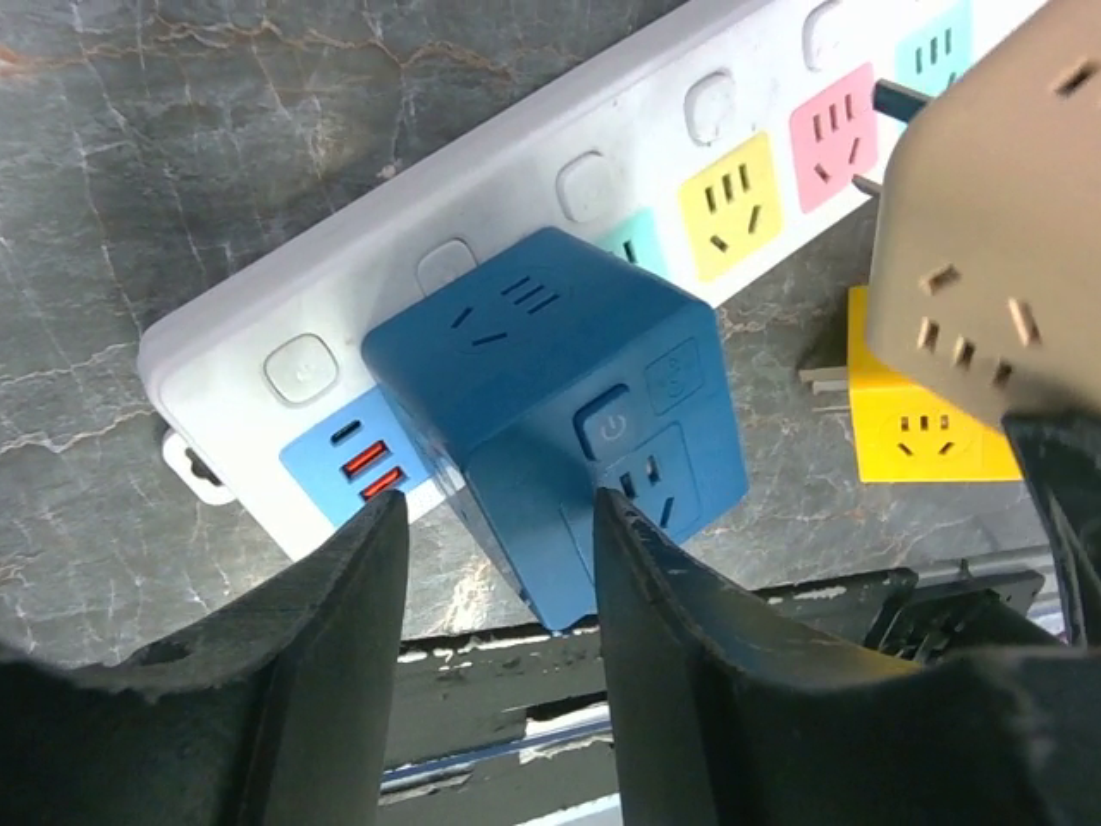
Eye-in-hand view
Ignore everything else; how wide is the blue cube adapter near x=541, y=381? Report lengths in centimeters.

5.9cm

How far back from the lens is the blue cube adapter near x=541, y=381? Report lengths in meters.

0.140m

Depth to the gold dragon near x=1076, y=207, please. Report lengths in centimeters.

9.3cm

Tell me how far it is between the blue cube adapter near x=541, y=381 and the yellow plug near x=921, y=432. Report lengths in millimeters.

197mm

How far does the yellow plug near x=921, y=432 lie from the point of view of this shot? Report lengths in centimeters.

27.2cm

